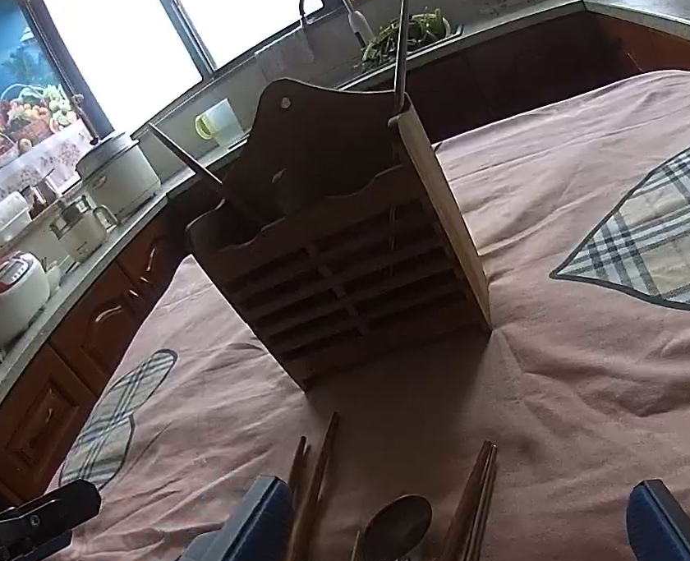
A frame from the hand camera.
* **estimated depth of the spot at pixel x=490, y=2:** 1.483 meters
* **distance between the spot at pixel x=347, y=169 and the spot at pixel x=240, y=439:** 0.198 meters
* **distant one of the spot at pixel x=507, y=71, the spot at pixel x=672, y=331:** The spot at pixel x=507, y=71
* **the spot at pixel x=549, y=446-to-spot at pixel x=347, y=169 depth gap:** 0.111 meters
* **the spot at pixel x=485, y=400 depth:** 0.253 meters
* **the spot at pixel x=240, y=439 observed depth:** 0.345 meters
